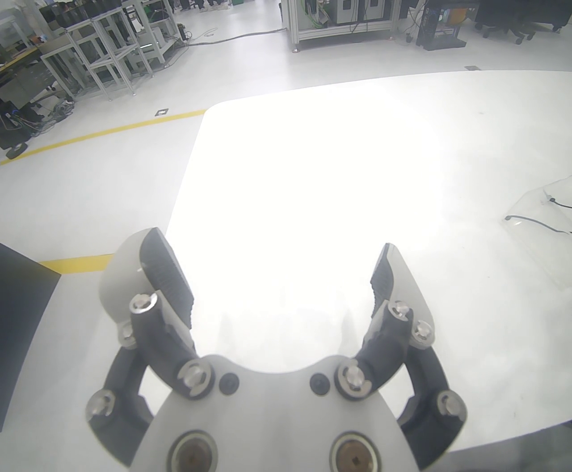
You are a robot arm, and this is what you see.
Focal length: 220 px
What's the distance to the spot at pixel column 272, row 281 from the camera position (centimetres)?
23.4 cm
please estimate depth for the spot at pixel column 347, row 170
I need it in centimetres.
31.3 cm
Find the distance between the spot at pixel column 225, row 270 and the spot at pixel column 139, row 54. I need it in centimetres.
371.6 cm
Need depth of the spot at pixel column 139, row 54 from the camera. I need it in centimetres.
254.6 cm
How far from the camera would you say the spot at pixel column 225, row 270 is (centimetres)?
24.9 cm
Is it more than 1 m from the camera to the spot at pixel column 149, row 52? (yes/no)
yes
